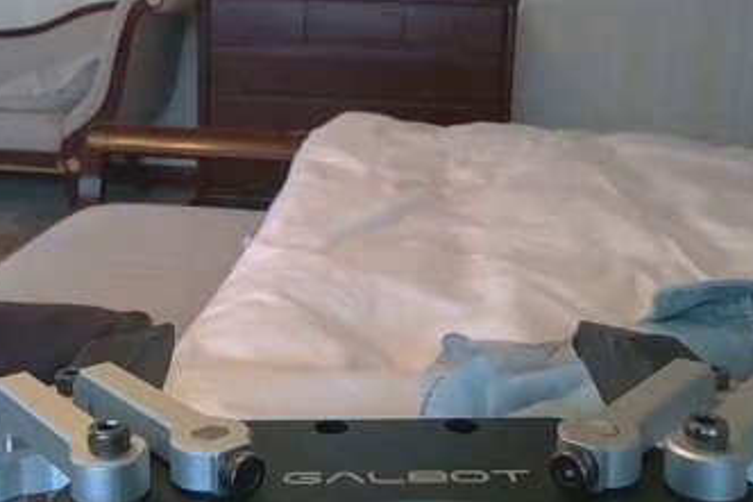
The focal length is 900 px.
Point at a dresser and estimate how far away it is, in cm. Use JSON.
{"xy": [293, 55], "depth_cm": 326.9}
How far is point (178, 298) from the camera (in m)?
1.254
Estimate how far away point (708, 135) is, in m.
3.687
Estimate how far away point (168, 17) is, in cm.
323.3
